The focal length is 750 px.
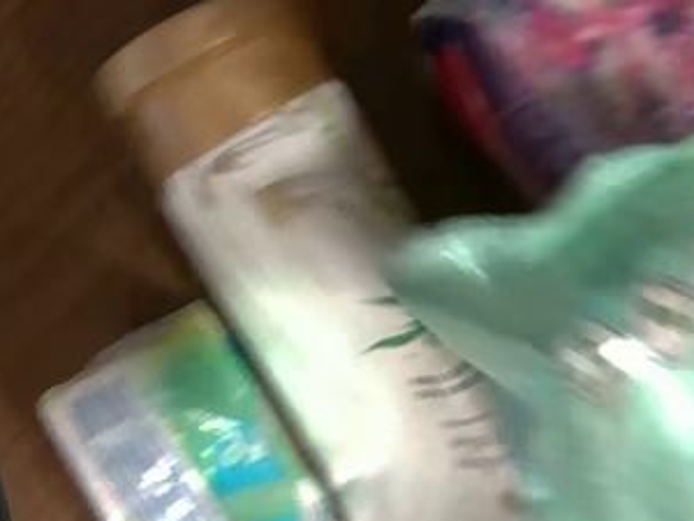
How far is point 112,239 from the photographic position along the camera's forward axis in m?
0.204

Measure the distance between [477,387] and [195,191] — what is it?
0.076 metres

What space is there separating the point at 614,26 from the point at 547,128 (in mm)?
25

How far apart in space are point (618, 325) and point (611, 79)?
59 mm

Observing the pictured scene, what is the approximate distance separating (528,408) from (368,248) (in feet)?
0.158

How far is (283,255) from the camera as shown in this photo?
164mm

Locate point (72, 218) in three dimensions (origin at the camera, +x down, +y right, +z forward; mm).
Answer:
(-11, -73, 203)

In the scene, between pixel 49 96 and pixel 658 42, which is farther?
pixel 49 96

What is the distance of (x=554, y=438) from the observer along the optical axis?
5.43 inches

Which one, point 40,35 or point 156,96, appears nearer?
point 156,96

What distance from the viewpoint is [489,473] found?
6.71 inches

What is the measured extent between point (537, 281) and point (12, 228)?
14.2 centimetres

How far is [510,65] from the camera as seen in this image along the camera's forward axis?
159mm

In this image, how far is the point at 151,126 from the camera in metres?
0.164

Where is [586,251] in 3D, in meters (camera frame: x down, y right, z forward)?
(-0.002, 0.042, 0.130)

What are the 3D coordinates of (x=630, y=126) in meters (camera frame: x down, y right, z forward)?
(-0.029, 0.061, 0.158)

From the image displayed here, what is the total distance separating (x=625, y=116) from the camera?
6.22 inches

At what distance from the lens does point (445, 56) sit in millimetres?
171

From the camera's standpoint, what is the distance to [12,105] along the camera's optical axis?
0.658 ft

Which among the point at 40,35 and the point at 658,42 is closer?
the point at 658,42

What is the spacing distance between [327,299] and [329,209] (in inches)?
0.78
